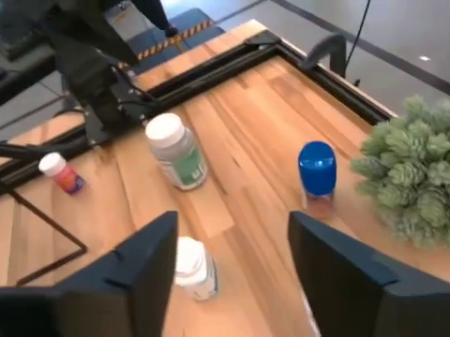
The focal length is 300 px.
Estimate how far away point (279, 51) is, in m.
0.624
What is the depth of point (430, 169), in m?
0.259
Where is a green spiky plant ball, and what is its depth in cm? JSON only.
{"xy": [433, 164], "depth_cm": 26.0}
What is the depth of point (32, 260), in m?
0.478
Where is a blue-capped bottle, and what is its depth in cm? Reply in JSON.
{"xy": [317, 164], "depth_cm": 32.8}
